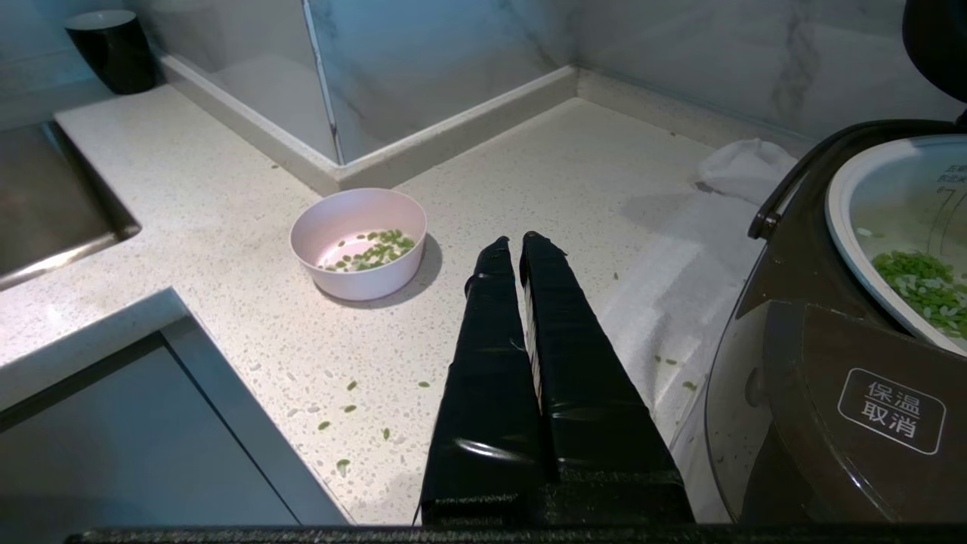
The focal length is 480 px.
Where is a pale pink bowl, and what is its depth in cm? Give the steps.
Pixel: (363, 283)
Opposite edges: (299, 260), (426, 228)
Size in pixels = √((426 - 299)² + (260 - 228)²) = 131 px
Physical size ≈ 11.6 cm
Distance = focal length · physical size / size in pixels = 480 · 11.6 / 131 = 42.5 cm
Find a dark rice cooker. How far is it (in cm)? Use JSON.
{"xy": [831, 393], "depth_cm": 13.2}
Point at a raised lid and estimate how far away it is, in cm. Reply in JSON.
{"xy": [936, 45], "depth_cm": 26.4}
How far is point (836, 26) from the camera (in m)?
0.48
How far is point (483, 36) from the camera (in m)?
0.55
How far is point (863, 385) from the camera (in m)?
0.13
